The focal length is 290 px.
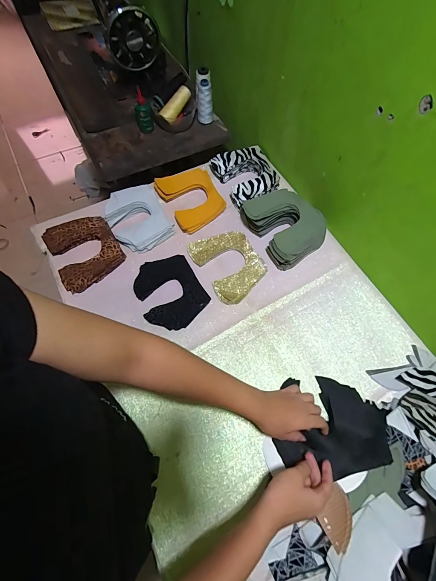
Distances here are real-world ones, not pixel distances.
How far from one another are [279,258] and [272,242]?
0.038 m

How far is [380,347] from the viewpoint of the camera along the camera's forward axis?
22.90 inches

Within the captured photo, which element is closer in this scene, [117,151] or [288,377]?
[288,377]

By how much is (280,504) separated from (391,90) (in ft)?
2.006

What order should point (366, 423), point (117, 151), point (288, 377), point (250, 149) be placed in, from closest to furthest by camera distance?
point (366, 423) < point (288, 377) < point (250, 149) < point (117, 151)

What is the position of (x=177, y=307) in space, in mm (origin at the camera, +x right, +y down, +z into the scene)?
(-81, 34, 606)

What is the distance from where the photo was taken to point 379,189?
0.514m

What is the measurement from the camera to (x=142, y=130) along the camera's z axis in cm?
82.3

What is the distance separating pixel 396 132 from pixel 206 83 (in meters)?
0.549

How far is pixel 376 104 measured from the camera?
1.470ft

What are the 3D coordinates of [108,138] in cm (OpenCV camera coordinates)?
(-31.2, -44.0, 83.3)

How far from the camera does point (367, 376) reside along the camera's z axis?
22.07 inches

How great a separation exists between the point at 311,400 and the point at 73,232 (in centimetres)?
59.8

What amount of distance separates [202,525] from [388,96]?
0.732 meters

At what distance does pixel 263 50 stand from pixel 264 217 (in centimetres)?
48.5

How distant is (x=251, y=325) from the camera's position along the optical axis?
23.58 inches

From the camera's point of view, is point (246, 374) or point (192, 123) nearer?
point (246, 374)

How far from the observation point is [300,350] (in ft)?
1.911

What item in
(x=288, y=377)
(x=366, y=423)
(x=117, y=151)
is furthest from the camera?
(x=117, y=151)

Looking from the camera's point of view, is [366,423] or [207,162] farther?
[207,162]

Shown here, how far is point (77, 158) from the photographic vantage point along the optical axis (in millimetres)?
1876

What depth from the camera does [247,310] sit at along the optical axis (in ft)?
2.006

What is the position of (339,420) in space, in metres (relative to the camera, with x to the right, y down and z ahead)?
(0.206, 0.218, 0.490)
